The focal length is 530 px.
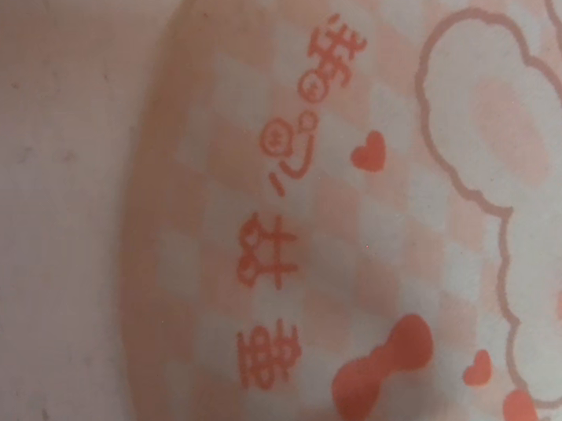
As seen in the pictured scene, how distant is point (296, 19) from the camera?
99mm

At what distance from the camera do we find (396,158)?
0.105 meters

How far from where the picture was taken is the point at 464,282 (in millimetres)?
111

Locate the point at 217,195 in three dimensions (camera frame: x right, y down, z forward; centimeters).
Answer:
(-1.1, -0.2, 9.8)

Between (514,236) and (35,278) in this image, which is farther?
(514,236)

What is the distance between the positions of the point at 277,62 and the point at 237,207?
2.6 centimetres

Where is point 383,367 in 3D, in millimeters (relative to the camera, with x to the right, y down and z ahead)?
(22, 31, 108)

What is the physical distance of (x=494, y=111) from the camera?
110mm

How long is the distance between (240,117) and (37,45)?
0.033 m

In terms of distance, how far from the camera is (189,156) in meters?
0.096

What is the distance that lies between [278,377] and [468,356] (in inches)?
1.69

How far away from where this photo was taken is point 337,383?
10.5cm

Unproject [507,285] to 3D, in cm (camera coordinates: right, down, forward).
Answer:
(5.2, 1.6, 11.4)

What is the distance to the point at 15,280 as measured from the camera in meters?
0.091

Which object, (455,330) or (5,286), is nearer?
(5,286)

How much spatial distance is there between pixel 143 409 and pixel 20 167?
4.4 centimetres

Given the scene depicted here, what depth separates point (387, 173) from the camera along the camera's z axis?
105mm

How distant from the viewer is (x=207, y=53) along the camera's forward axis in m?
0.096

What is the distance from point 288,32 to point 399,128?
1.10 inches

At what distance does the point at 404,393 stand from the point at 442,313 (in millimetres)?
18
